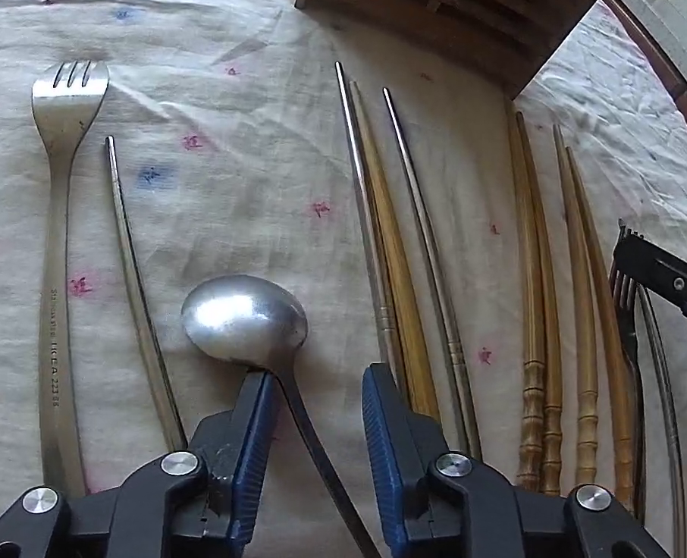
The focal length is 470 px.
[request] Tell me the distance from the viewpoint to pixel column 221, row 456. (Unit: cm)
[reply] approx. 8.1 cm
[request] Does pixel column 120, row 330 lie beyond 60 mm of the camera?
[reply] yes
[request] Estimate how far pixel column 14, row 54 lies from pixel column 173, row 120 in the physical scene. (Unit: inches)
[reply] approx. 3.3 in
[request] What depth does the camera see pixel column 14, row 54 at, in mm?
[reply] approx. 142 mm
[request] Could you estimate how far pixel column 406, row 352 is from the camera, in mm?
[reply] approx. 147 mm
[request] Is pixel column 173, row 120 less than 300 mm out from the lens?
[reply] yes
